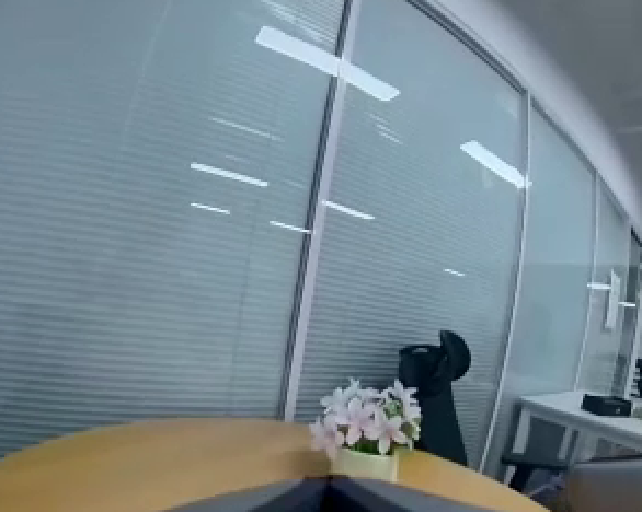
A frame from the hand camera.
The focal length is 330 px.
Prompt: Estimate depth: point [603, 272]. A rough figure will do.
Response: 2109 mm

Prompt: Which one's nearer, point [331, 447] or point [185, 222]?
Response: Point [331, 447]

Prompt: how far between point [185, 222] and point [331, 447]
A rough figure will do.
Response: 611 mm

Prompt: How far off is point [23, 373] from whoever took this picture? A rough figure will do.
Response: 567 mm

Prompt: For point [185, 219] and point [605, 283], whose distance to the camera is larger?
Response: Point [605, 283]

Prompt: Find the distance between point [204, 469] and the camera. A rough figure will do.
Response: 483 mm

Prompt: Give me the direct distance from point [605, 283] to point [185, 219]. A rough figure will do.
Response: 2909 mm

